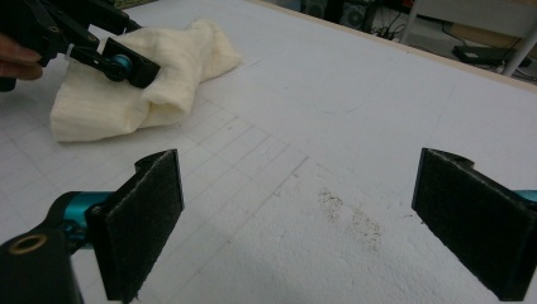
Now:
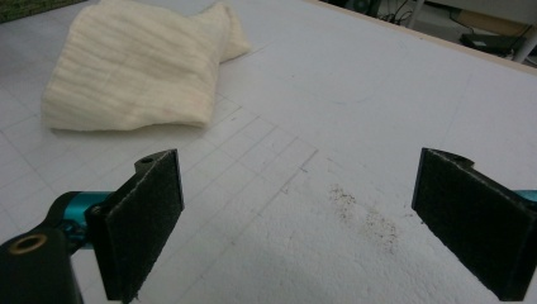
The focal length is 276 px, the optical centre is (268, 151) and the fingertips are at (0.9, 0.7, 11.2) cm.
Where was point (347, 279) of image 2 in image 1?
[333, 273]
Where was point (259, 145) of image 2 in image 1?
[253, 152]
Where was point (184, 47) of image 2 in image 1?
[171, 56]
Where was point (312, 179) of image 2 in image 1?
[302, 183]
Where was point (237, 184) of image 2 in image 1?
[233, 187]
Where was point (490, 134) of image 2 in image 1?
[471, 141]
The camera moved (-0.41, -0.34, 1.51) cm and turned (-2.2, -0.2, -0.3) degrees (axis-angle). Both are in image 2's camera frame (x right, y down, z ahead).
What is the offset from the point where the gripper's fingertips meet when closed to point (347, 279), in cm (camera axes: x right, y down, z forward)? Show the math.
Match in image 1: (333, 273)
Lens distortion: small
With the camera's turn undone = (333, 273) rotated by (2.2, 0.2, 0.3) degrees = (332, 261)
Shift in y = 261 - 279 = -18 px
Pixels from centre = 261 - 151 = 110 px
Depth = (focal length × move down - pixels from centre × move ahead) / shift = (276 × (-0.34) - 110 × 1.51) / (-18) = (-93.84 - 166.1) / (-18) = -259.94 / (-18) = 14.4 cm
Right of the camera = (x - centre x) × depth / focal length = (347 - 268) × 14.4 / 276 = 4.1 cm
Down from the camera = (y - centre y) × depth / focal length = (279 - 151) × 14.4 / 276 = 6.7 cm
From the fingertips = (right, down, depth) - fingertips = (4.1, 6.7, 14.4) - (0.9, 0.7, 11.2) = (3.2, 6.0, 3.2) cm
Between the fingers? no
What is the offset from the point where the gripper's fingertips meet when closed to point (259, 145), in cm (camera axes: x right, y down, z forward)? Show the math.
Match in image 1: (253, 152)
Lens distortion: small
With the camera's turn undone = (253, 152) rotated by (2.2, 0.2, 0.3) degrees = (254, 141)
Shift in x = 254 - 259 = -5 px, too small to triangulate
Depth ≈ 21.1 cm
Right of the camera = (x - centre x) × depth / focal length = (259 - 268) × 21.1 / 276 = -0.7 cm
Down from the camera = (y - centre y) × depth / focal length = (145 - 151) × 21.1 / 276 = -0.5 cm
From the fingertips = (right, down, depth) - fingertips = (-0.7, -0.5, 21.1) - (0.9, 0.7, 11.2) = (-1.6, -1.2, 9.9) cm
Between the fingers? no
